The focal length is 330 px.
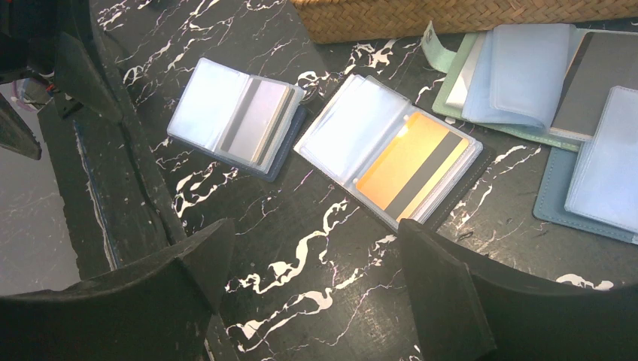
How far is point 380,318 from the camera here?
26.7 centimetres

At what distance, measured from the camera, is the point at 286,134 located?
1.080 feet

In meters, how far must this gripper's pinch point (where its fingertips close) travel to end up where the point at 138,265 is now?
0.08

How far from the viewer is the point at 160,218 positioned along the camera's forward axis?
0.38 metres

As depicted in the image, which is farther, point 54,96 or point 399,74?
point 54,96

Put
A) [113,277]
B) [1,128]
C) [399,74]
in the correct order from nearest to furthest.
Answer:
[113,277] → [1,128] → [399,74]

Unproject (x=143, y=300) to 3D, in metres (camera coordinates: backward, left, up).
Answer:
(-0.073, 0.040, -0.026)

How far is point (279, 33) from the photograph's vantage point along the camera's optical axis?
374mm

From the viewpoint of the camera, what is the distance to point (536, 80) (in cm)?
23.9

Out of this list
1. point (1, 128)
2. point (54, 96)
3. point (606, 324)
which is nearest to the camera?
point (606, 324)

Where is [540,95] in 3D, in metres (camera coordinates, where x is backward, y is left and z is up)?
(-0.235, -0.161, 0.065)

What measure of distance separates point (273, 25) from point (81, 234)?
35.3 centimetres

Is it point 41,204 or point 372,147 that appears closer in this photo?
point 372,147

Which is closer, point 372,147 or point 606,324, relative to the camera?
point 606,324

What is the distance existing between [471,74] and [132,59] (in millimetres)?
440

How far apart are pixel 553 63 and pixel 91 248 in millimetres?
512

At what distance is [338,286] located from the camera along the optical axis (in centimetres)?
28.4

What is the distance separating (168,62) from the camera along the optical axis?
16.89 inches

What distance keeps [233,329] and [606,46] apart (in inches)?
15.35

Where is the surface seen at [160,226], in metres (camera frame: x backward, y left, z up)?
(-0.375, 0.184, -0.049)

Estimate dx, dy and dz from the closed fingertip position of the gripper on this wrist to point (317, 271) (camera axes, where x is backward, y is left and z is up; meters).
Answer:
(-0.144, 0.000, -0.060)

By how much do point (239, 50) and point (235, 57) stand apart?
0.034ft

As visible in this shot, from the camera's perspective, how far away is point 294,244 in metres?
0.31

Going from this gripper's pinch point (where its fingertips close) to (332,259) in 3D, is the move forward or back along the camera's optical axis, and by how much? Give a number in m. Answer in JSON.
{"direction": "forward", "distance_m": 0.143}

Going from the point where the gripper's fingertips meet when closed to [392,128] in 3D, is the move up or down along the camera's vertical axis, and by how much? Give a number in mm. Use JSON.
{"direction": "up", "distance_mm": 68}

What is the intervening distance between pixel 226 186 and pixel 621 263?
0.34m

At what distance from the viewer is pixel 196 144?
35.9cm
